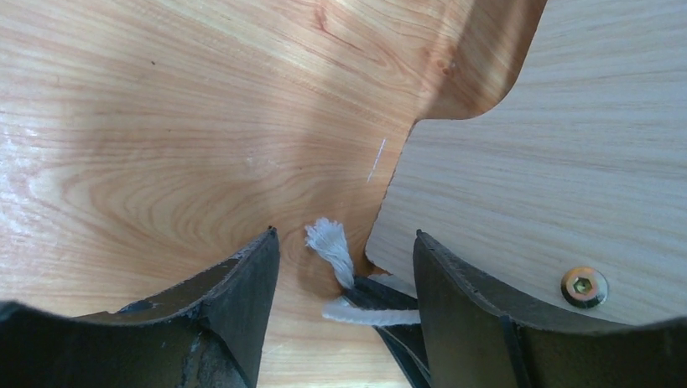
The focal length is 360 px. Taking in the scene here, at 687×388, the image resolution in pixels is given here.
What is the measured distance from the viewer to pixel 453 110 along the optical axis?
0.650 ft

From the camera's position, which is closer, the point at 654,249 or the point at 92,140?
the point at 654,249

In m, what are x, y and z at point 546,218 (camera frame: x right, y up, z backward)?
(0.066, -0.008, -0.116)

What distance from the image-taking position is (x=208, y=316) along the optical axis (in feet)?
0.238

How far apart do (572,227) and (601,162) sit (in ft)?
0.072

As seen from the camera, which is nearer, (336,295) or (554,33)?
(554,33)

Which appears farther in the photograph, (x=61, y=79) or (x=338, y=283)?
(x=338, y=283)

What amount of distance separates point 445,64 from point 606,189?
11.0cm

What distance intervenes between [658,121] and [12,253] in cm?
19.4

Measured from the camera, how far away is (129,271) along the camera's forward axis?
12.6 cm

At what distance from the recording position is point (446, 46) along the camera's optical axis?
187mm

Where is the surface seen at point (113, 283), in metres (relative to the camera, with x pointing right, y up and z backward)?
(-0.079, -0.031, -0.124)

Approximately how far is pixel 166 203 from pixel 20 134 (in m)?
0.044

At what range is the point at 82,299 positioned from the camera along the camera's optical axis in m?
0.119

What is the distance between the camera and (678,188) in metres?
0.093

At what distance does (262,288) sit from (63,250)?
0.209 feet

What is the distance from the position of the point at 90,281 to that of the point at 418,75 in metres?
0.162

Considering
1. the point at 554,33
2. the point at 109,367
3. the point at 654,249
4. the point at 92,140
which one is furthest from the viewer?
the point at 554,33

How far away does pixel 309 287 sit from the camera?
0.167 metres

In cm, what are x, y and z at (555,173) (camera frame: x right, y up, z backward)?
(7.1, 0.7, -11.9)

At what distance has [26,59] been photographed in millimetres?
102

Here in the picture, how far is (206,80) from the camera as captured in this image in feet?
0.421

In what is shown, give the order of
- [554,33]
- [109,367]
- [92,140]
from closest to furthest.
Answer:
[109,367] → [92,140] → [554,33]
